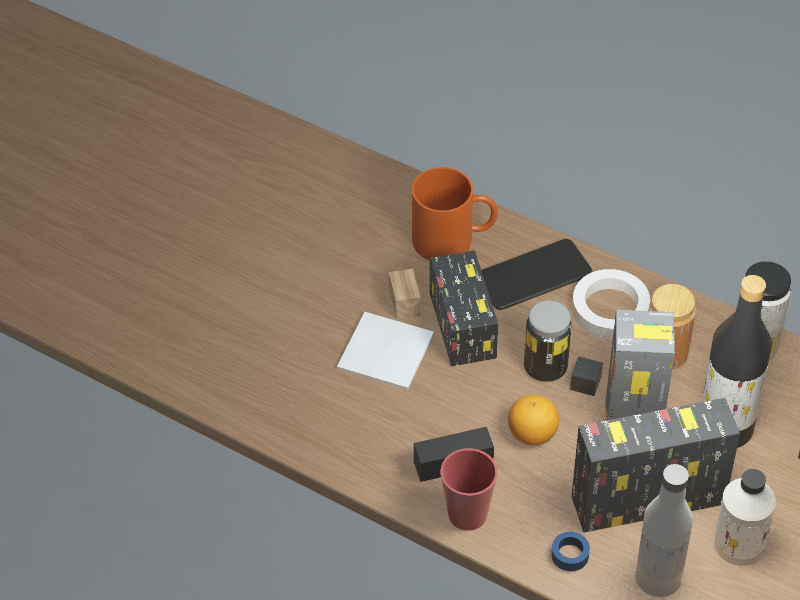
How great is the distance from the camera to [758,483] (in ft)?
8.19

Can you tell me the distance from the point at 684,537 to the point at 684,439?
0.423 ft

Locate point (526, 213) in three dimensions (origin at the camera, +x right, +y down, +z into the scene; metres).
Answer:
(0.246, -0.168, 3.907)

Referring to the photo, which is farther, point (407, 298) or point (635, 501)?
point (407, 298)

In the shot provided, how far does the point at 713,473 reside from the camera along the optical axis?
2.59 metres

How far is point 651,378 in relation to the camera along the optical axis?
2.61 meters

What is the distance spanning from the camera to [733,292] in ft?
12.39

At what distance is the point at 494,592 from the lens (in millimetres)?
3365

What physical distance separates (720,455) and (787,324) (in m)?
1.22

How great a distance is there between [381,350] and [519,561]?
0.39 meters

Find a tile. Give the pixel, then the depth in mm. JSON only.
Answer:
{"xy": [385, 350], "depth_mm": 2817}

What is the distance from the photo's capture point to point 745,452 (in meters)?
2.71

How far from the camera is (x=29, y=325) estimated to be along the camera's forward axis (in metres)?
2.86

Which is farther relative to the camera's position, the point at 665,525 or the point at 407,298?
the point at 407,298

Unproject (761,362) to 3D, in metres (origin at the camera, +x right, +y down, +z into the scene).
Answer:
(0.463, 0.080, 2.576)

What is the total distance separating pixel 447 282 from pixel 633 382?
0.33 m

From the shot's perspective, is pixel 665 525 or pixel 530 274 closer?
pixel 665 525

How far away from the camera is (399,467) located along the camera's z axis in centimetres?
269.8
